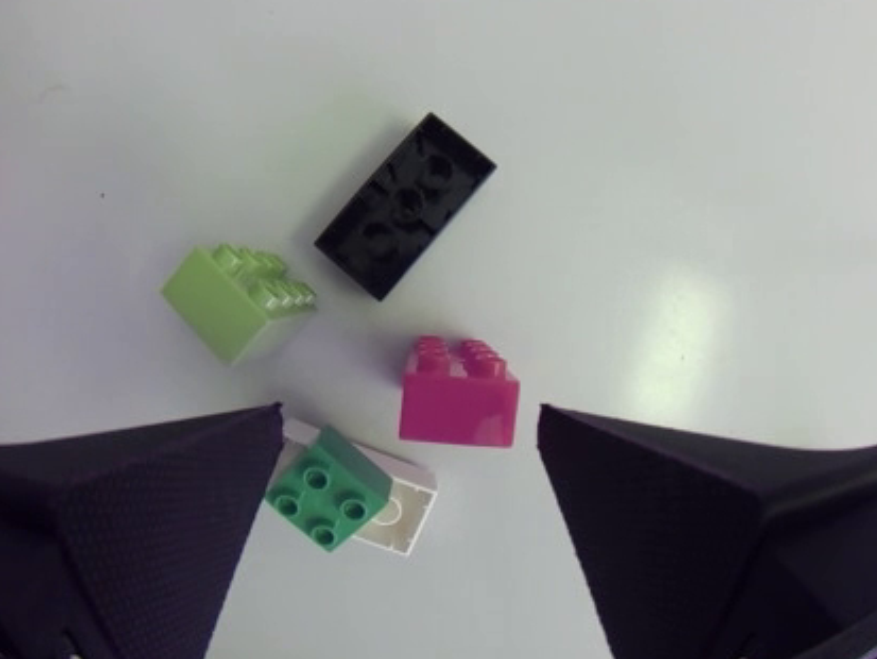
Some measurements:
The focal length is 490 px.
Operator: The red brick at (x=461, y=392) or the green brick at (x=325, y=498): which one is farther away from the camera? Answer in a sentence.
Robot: Of the red brick at (x=461, y=392) and the green brick at (x=325, y=498), the one farther from the camera is the green brick.
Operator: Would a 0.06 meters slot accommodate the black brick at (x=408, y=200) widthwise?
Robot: yes
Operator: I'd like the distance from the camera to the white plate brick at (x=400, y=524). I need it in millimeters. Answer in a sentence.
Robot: The depth of the white plate brick at (x=400, y=524) is 170 millimeters.
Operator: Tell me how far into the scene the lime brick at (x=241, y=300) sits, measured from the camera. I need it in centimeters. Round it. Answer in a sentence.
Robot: From the viewpoint of this photo, the lime brick at (x=241, y=300) is 13 centimeters away.
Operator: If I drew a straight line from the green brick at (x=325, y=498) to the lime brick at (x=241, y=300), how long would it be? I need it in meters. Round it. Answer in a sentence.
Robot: The segment joining the green brick at (x=325, y=498) and the lime brick at (x=241, y=300) has a length of 0.07 meters.
